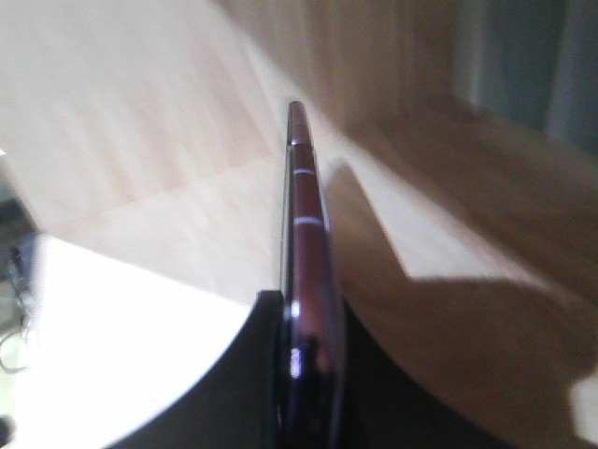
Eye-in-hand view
Find the distance between pixel (15, 166) and the camera.
259 mm

From pixel (61, 306), how far is pixel (15, 166)?
87 mm

When you look at this picture and think about how far things are from the camera, which would you say is nearer, pixel (442, 165) or pixel (264, 335)?
Pixel (264, 335)

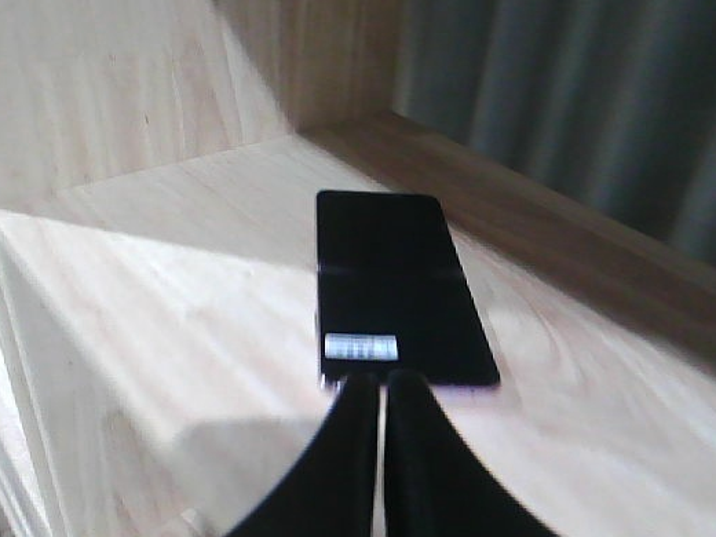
Find the distance between pixel (76, 203) and the camera.
394 mm

From pixel (398, 468), how far is pixel (390, 149)?
414 mm

When you look at this picture and think about how far things are from the camera, which would you say is nearer, pixel (390, 149) or pixel (37, 247)?
Pixel (37, 247)

